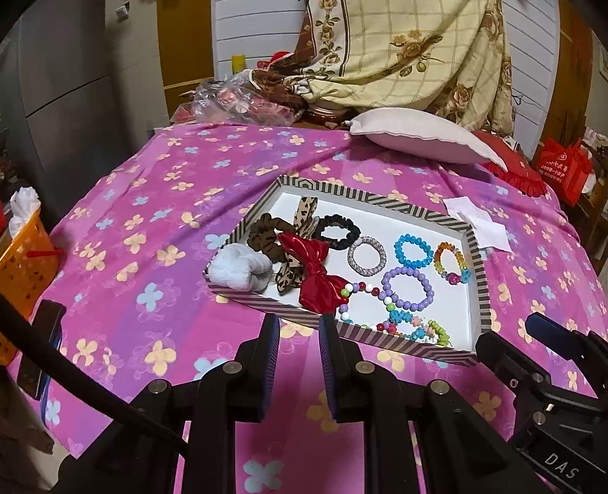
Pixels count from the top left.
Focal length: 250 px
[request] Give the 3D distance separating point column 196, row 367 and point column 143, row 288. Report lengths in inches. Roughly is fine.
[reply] 5
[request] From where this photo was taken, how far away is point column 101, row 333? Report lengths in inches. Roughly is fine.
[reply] 9
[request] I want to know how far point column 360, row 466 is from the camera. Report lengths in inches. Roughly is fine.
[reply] 6
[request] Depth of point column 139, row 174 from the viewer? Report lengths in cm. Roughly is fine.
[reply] 49
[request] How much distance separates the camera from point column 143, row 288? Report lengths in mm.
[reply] 273
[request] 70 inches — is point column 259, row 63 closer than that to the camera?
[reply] yes
